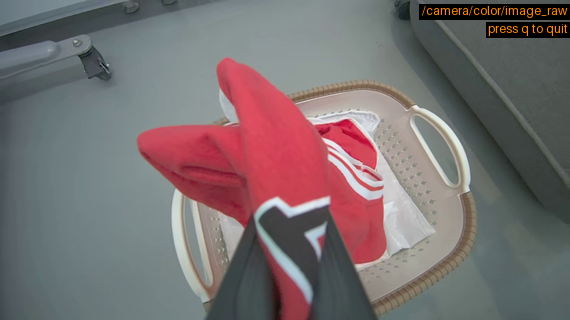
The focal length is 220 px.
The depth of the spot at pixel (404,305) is 0.321 metres.
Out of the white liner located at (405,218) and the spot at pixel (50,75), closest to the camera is the white liner located at (405,218).
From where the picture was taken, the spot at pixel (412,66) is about 0.485 metres away.
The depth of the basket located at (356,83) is 0.275 metres.
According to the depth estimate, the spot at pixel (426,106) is 0.449 metres from the camera.
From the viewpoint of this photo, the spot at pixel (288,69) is 0.464 metres away.
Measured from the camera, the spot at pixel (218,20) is 0.504 metres away.
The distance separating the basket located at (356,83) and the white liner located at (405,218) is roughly 0.190 metres.
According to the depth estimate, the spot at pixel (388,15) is 0.538 metres from the camera.
